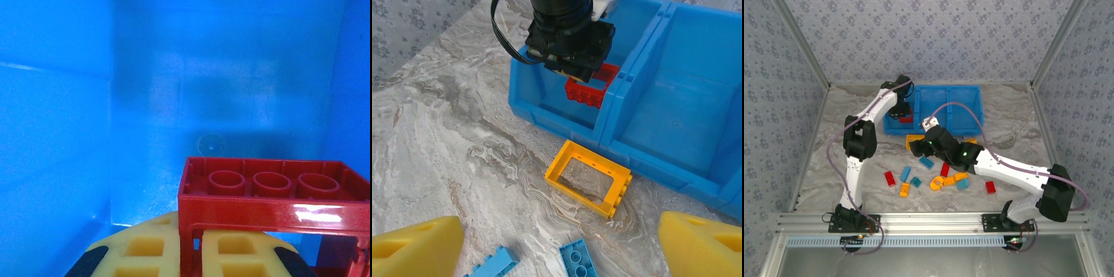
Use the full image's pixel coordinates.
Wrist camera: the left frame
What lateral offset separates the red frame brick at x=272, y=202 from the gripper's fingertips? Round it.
right by 1 inch

